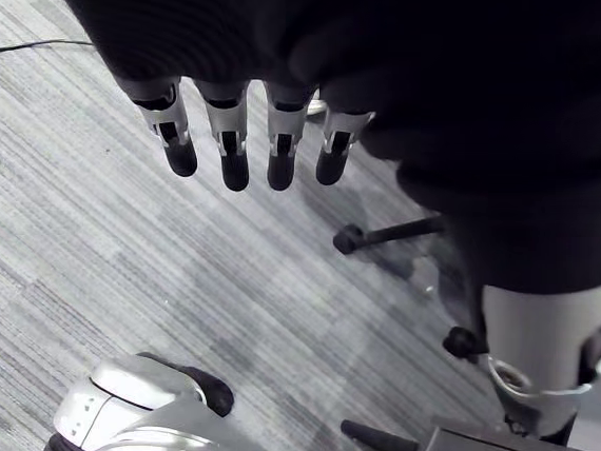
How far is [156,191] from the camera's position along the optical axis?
592 mm

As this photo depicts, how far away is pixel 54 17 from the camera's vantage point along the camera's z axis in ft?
2.034

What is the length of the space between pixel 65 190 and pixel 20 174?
75 mm

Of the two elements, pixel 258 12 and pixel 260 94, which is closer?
pixel 258 12

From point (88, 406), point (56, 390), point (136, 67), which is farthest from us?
point (56, 390)

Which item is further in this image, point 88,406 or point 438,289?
point 438,289

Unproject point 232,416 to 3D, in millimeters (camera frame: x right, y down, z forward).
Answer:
(-115, 324, 534)

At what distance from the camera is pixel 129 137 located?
1.977 ft

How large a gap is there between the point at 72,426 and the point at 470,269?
30.5cm

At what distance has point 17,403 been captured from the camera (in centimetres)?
45.8

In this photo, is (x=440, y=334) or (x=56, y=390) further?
(x=440, y=334)

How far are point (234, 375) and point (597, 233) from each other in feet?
1.914

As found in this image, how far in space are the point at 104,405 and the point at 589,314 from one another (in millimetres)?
298

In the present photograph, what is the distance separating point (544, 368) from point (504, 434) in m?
0.353

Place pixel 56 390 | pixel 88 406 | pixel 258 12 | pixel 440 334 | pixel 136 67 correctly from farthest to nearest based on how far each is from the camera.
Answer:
pixel 440 334, pixel 56 390, pixel 88 406, pixel 136 67, pixel 258 12

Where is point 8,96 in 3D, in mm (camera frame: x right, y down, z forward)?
(-522, -231, 561)

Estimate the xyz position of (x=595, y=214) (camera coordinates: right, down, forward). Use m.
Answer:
(0.044, -0.002, 0.049)

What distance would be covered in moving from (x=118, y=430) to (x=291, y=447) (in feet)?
1.361

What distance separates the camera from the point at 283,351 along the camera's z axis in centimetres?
58.5

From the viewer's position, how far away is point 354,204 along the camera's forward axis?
714 millimetres

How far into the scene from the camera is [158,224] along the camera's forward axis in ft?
1.896

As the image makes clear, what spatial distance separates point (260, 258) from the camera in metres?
0.618

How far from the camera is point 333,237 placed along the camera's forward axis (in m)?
0.676
